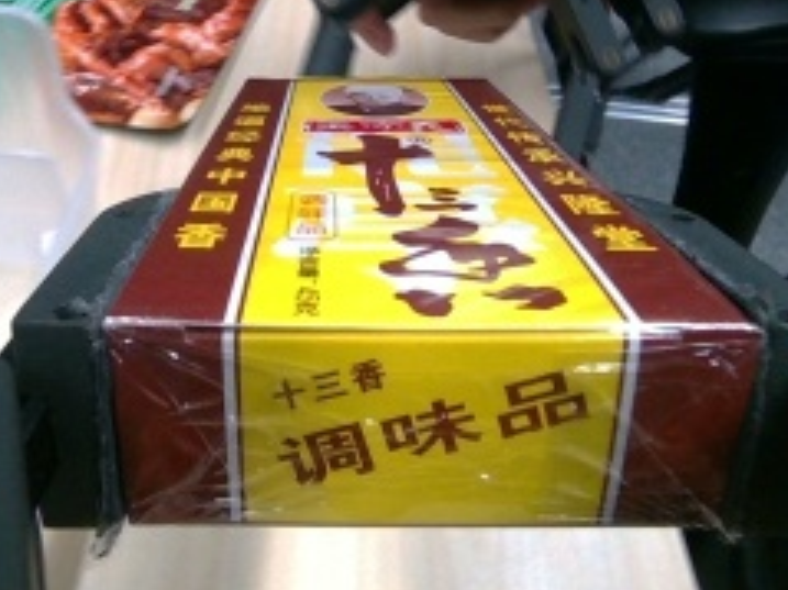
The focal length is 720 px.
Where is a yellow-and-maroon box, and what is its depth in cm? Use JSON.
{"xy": [423, 344], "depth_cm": 6.8}
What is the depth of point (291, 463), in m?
0.072
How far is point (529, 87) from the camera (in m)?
0.402
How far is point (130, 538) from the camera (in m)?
0.217
